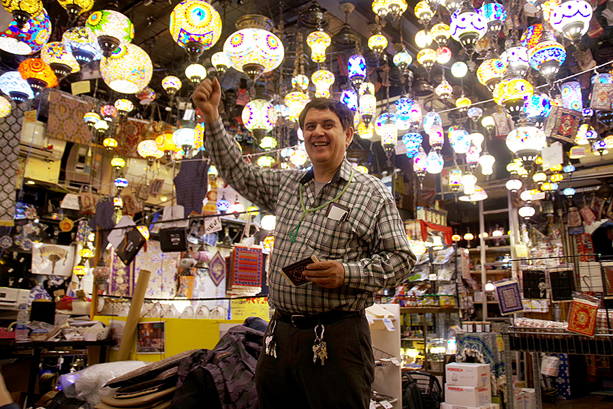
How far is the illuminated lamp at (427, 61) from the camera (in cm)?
438.7
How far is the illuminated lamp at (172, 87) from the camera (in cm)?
546.5
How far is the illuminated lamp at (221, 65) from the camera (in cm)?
452.7
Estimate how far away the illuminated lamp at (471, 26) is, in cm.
336.1
